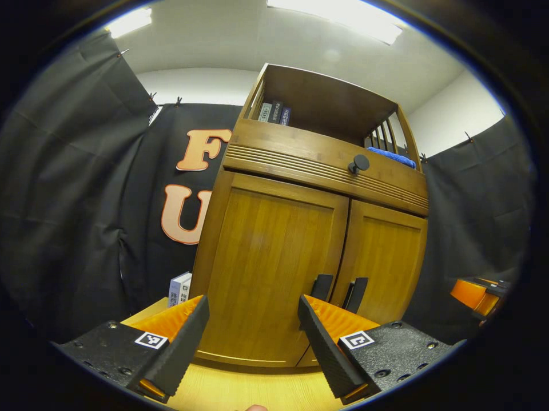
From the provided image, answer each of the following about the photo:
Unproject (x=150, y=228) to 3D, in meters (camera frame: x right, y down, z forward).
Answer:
(-0.664, 0.142, 0.816)

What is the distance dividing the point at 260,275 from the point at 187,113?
119.0 cm

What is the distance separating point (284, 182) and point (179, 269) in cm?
80.3

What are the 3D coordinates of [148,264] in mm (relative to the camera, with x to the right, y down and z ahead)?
(-688, 373, 792)

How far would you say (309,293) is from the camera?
1.080 feet

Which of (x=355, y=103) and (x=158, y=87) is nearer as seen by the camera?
(x=355, y=103)

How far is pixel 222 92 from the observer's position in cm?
137.9

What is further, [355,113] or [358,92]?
[355,113]

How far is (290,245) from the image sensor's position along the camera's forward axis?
1.123 feet

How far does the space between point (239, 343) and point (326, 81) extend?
102.6 cm

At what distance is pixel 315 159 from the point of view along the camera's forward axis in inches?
15.13

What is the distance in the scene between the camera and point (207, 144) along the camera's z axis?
0.920 metres

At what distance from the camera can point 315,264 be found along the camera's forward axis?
0.343 meters

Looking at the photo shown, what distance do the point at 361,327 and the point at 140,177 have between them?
3.643ft

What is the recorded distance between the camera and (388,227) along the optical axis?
0.382 metres

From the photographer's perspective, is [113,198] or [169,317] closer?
[169,317]

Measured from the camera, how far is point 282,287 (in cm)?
32.3
